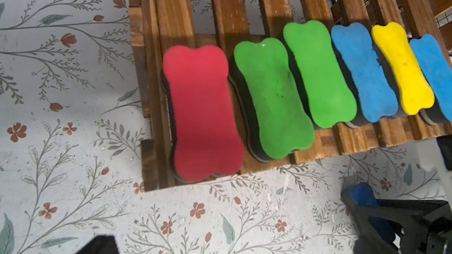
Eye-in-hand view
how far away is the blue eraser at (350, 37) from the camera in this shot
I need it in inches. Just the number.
7.2
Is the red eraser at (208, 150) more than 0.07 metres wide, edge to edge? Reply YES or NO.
NO
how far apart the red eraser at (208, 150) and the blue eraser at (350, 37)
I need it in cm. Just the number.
13.2
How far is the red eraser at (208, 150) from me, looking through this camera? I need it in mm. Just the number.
128
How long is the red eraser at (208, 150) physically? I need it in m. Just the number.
0.065
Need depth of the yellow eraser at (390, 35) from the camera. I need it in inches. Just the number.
7.7
